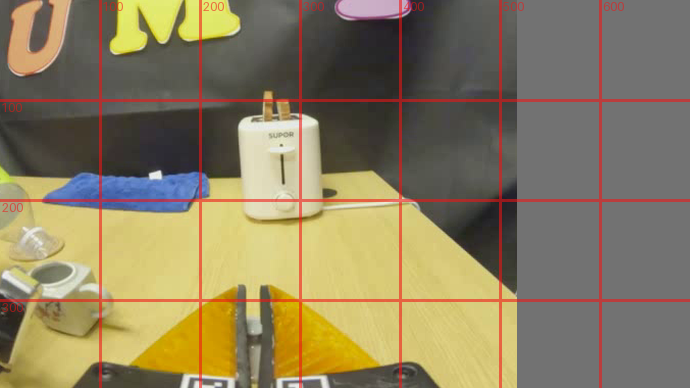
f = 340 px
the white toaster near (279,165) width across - 0.122 meters
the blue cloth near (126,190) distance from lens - 0.675 meters
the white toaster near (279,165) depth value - 0.497 meters
